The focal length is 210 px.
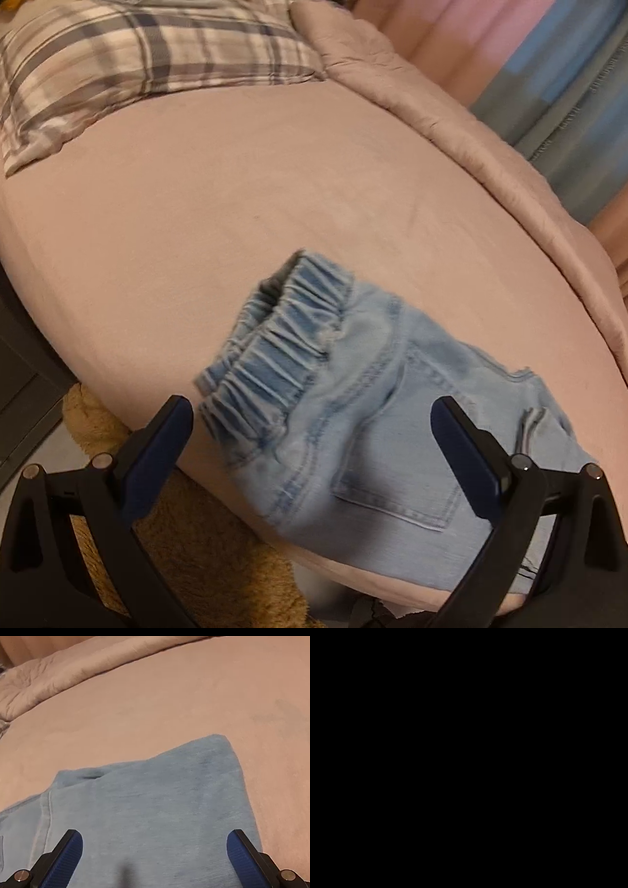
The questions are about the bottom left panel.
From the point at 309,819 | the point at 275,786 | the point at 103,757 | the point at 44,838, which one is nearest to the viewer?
the point at 309,819

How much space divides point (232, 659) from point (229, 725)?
250 millimetres

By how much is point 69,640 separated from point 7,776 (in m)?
1.287

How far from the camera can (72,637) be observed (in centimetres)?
125.0

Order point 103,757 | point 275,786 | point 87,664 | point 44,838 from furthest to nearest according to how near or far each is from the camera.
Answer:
point 87,664, point 103,757, point 44,838, point 275,786

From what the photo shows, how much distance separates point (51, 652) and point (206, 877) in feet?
5.525

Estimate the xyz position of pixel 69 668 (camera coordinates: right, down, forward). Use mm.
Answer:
(-321, -358, 705)

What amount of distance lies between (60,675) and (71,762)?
22.63 inches

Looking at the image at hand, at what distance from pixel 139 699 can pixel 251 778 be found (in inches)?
10.91

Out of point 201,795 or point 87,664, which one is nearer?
point 201,795

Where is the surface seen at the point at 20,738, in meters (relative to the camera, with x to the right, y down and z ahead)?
(-0.413, -0.079, 0.558)

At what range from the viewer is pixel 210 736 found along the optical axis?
22.1 centimetres

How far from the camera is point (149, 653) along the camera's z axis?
61.8 centimetres

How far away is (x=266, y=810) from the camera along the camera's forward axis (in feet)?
0.487

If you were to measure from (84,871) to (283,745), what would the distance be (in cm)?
22.7

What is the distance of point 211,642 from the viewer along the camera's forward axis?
532 millimetres

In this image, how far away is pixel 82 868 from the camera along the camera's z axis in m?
0.167

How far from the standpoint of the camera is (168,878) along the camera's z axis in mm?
137

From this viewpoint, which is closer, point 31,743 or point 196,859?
point 196,859

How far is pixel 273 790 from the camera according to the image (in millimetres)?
159

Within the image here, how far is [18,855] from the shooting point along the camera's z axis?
8.02 inches

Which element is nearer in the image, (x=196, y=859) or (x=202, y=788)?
(x=196, y=859)

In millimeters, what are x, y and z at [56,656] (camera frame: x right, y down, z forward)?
(-649, -712, 1185)
